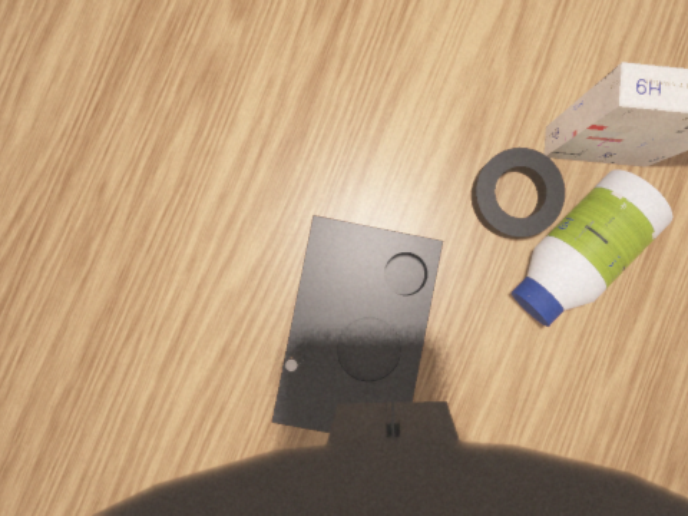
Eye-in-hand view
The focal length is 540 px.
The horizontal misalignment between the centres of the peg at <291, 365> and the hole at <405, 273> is 7.9 cm.
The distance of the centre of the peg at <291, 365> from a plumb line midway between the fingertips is 4.8 cm.
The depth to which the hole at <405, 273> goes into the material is 2.1 cm.
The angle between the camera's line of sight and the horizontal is 87 deg.
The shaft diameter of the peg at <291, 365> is 0.6 cm.
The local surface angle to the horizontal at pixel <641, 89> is 0 deg.
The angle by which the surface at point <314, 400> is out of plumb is 90 deg.
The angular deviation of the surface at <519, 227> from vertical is 89 deg.
